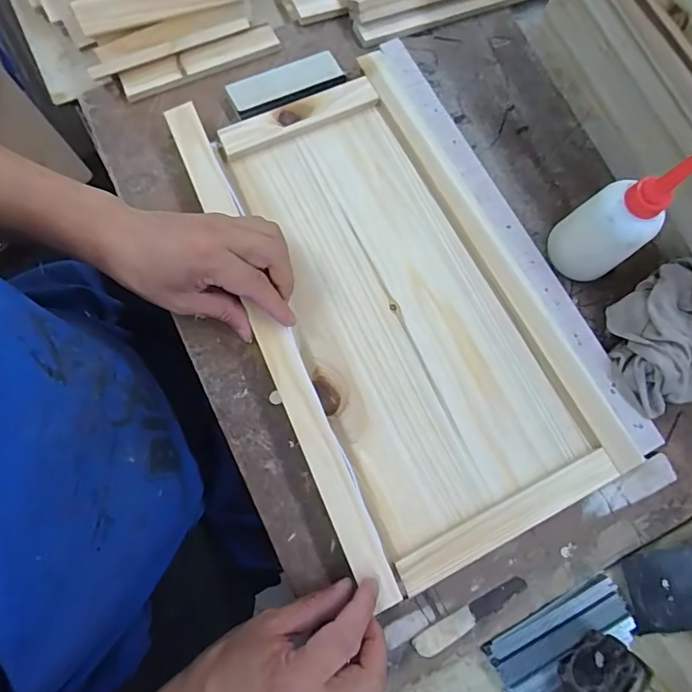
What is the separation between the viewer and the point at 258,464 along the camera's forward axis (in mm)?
405

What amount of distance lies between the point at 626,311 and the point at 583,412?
0.324 feet

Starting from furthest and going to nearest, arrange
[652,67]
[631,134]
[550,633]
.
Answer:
[631,134] > [652,67] > [550,633]

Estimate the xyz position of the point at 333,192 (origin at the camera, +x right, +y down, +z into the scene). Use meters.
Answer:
(-0.012, -0.144, 0.457)

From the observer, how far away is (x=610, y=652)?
14.17 inches

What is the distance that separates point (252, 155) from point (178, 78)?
11.3cm

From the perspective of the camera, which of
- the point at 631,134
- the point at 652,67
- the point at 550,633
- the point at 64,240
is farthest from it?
the point at 631,134

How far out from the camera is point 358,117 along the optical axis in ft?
1.545

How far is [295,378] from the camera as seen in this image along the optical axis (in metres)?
0.398

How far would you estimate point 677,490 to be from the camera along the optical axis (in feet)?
1.406

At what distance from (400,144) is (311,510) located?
34.5 centimetres

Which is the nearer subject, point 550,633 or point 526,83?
point 550,633

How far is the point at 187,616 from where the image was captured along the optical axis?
1.434ft

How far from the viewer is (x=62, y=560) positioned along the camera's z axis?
0.983 ft

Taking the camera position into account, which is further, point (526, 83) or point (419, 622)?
point (526, 83)

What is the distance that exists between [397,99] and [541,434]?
1.119 ft

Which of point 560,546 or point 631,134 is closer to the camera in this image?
point 560,546

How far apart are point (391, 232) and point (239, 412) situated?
212 mm

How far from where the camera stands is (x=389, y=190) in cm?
46.1

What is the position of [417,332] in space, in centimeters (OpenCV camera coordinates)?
(6.4, -1.2, 43.6)

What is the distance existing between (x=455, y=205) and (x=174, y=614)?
1.480 feet

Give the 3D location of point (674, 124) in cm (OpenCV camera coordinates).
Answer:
(29.8, -20.1, 44.0)

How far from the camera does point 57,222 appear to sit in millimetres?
348
